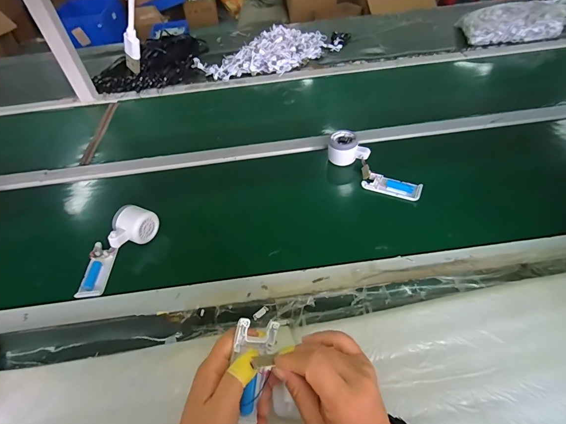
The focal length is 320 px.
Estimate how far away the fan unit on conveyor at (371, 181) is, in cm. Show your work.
Edge pixels: (330, 135), (417, 200)
True span ≈ 21.1 cm
Span in the image = sqrt((417 - 330)^2 + (200 - 135)^2) = 109 px
Distance = focal length * true span / span in the image = 320 * 21.1 / 109 = 61.9 cm
